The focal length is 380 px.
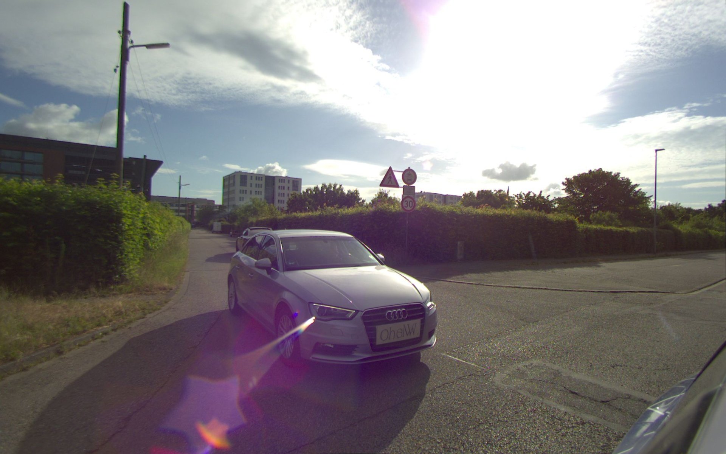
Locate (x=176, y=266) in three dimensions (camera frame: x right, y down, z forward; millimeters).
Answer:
(-5452, 1269, 11287)

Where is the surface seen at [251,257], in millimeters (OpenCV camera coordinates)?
(-1634, 513, 5736)

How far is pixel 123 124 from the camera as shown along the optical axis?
39.0 feet

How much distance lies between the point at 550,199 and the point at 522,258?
2910 centimetres

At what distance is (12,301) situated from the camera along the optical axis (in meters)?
5.52

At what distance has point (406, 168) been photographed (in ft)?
45.4

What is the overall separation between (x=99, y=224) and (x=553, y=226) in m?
20.2

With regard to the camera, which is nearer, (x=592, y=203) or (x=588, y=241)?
(x=588, y=241)

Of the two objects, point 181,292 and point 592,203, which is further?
point 592,203

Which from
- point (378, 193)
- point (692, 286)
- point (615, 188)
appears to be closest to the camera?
point (692, 286)

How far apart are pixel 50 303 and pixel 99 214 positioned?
2.02 metres

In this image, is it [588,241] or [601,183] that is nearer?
[588,241]

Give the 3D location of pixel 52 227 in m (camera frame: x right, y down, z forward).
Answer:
(-5.91, 0.10, 7.25)

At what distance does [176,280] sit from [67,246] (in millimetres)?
2496

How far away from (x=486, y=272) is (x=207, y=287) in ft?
26.8

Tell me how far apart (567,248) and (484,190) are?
45.3 meters

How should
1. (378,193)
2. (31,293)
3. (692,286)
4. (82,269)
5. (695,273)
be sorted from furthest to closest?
(378,193) → (695,273) → (692,286) → (82,269) → (31,293)

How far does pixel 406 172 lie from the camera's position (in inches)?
544

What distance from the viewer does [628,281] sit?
11.8 meters

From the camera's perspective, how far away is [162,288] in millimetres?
8290

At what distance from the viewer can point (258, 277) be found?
16.6 ft

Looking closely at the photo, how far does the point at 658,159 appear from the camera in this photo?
30.5 metres

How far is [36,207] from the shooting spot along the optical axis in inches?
279
